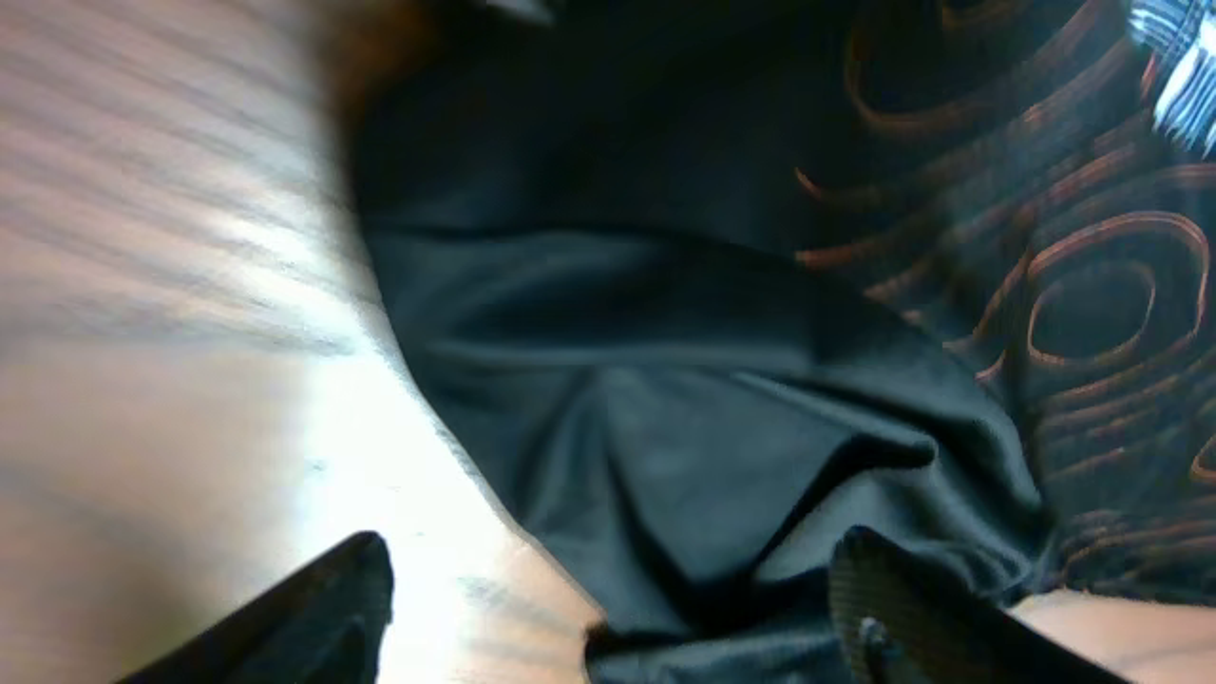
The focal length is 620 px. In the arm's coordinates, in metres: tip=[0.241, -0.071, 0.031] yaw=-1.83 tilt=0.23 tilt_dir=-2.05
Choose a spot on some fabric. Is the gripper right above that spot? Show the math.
Fabric: at (787, 238)
Going straight down, the gripper lands at: (565, 405)
Offset right in the image ≈ 0.047 m
Offset up in the image ≈ 0.034 m
Image right, in the arm's axes = (cos(yaw), sin(yaw)) = (cos(-1.83), sin(-1.83)) = (-0.256, -0.967)
Image up, in the arm's axes = (-sin(yaw), cos(yaw)) = (0.967, -0.256)
Move = offset right · image right + offset up · image up = 0.047 · (-0.256, -0.967) + 0.034 · (0.967, -0.256) = (0.021, -0.054) m
New position = tip + move = (0.241, -0.071) + (0.021, -0.054) = (0.262, -0.125) m
Distance to move = √(0.021² + (-0.054)²) = 0.058 m
Lined up (within 0.02 m)? 0.058 ≥ 0.02, so no
